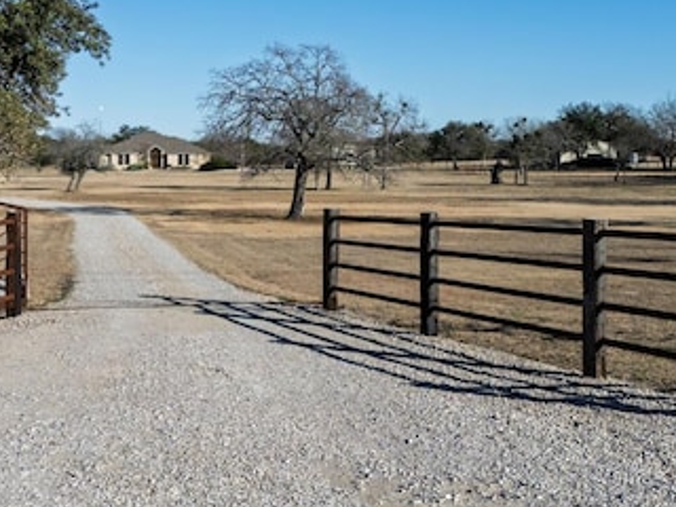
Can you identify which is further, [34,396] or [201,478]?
[34,396]

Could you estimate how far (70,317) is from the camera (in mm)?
11563

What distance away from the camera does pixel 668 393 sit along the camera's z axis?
24.3ft

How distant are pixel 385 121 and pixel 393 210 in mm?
4584

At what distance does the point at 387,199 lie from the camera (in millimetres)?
59544

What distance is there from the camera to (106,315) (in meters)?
11.7

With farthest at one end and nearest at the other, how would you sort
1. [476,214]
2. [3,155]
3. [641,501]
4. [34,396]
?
[476,214], [3,155], [34,396], [641,501]

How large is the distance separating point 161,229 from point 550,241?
13.7 m

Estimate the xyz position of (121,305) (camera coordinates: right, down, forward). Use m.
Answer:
(-3.08, 0.72, 12.80)

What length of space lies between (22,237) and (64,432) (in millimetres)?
6996

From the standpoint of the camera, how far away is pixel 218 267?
19303 millimetres

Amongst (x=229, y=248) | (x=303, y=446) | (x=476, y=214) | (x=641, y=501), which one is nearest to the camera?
(x=641, y=501)

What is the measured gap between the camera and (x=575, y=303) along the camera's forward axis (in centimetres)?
828

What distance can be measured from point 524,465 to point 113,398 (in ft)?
11.0

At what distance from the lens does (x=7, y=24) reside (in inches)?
643

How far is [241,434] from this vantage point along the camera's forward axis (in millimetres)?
6126

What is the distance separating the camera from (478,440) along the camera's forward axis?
235 inches

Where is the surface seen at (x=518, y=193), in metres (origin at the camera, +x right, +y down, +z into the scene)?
(13.26, -4.48, 65.70)

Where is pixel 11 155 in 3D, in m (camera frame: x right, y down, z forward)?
(-5.40, -1.63, 14.62)

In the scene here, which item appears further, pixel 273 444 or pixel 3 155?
pixel 3 155

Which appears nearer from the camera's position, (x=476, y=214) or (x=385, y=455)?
(x=385, y=455)

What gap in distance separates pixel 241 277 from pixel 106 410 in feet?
34.5

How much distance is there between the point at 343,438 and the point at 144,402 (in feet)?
5.94
